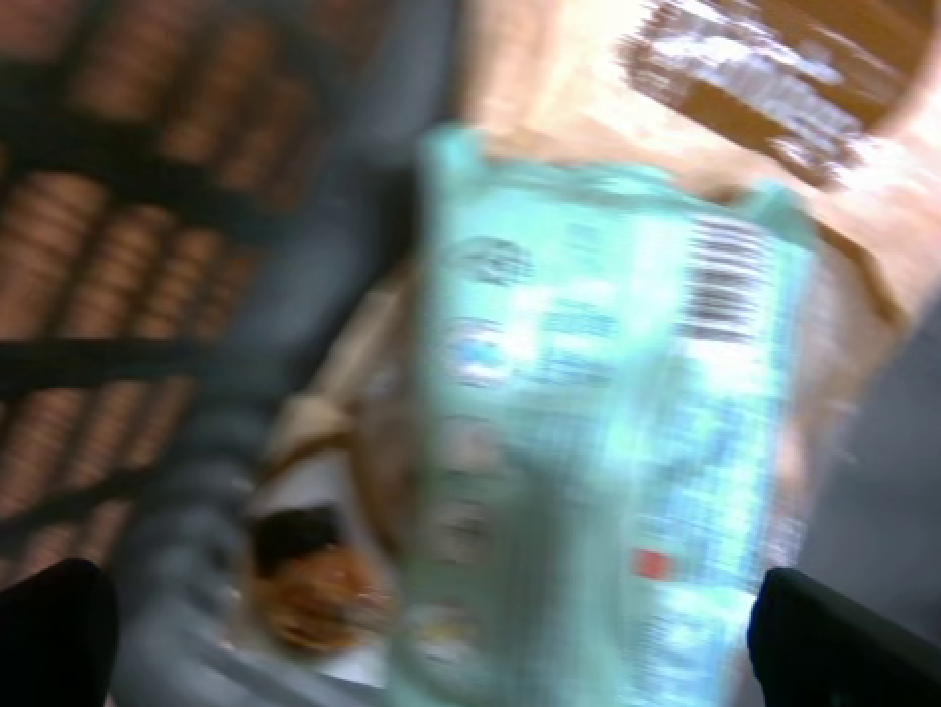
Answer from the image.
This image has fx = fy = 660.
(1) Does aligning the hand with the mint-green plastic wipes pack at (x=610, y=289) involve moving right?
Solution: Yep.
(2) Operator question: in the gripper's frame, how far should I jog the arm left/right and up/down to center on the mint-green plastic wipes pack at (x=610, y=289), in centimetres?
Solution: 3.6 centimetres to the right; 3.1 centimetres up.
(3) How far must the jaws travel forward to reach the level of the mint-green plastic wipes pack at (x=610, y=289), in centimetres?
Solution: Approximately 4.6 centimetres.
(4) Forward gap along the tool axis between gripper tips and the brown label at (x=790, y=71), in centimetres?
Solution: Approximately 10.3 centimetres.
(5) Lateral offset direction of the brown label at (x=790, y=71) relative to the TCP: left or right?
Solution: Right.
